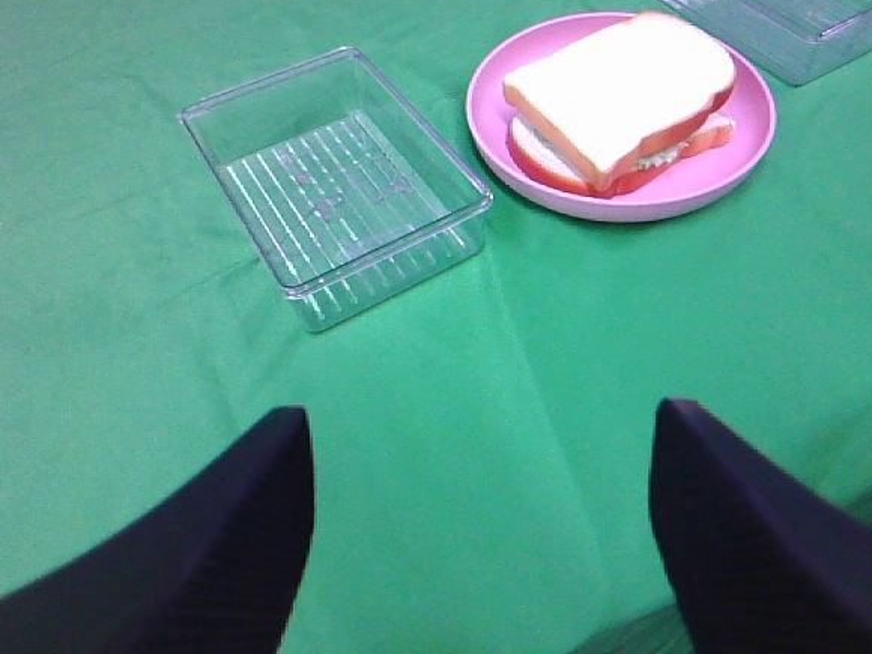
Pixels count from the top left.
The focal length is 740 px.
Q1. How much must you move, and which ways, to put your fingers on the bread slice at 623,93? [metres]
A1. right: 0.102; up: 0.001; forward: 0.397

